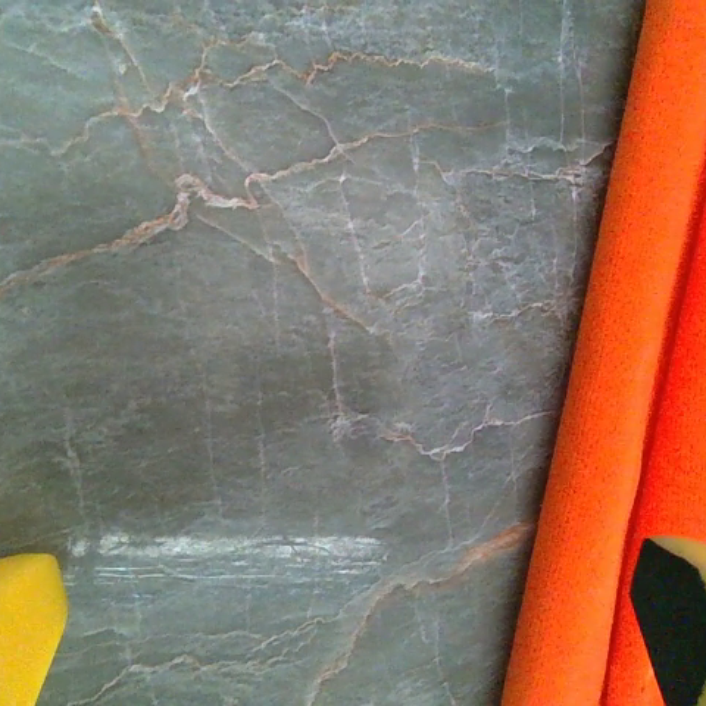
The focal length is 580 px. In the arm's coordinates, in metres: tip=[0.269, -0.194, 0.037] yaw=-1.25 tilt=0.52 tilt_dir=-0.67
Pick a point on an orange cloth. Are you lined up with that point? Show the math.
Orange cloth: at (690, 415)
Where the gripper would land: (290, 506)
Error right in the picture ≈ 0.099 m
Error up in the picture ≈ 0.009 m
Picture right, in the arm's axes = (cos(yaw), sin(yaw)) = (cos(-1.25), sin(-1.25)) = (0.315, -0.949)
Picture up, in the arm's axes = (-sin(yaw), cos(yaw)) = (0.949, 0.315)
Move = error right * picture right + error up * picture up = 0.099 * (0.315, -0.949) + 0.009 * (0.949, 0.315) = (0.040, -0.091) m
Target = tip + move = (0.269, -0.194) + (0.040, -0.091) = (0.309, -0.285) m
Distance to move = sqrt(0.040^2 + (-0.091)^2) = 0.099 m
Lined up (within 0.02 m)? 0.099 >= 0.02, so no
